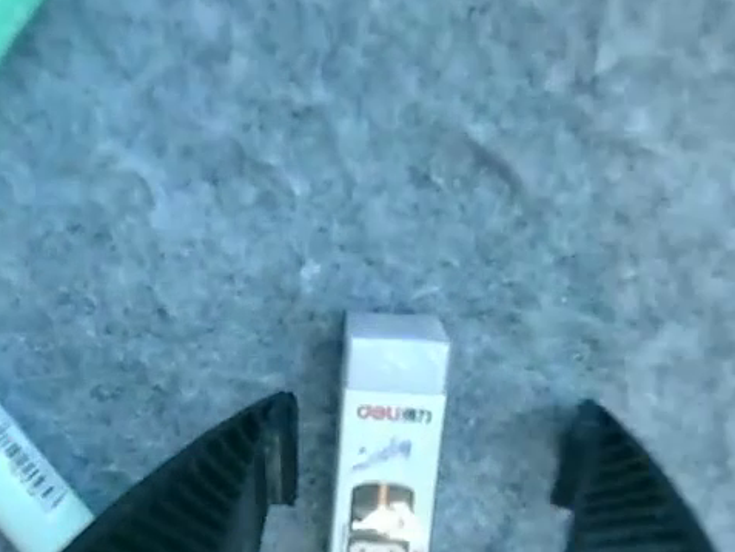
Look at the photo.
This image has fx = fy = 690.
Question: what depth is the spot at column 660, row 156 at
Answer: 115 millimetres

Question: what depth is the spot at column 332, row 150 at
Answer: 114 millimetres

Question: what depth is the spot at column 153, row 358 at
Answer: 121 millimetres

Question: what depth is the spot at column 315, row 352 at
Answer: 121 millimetres

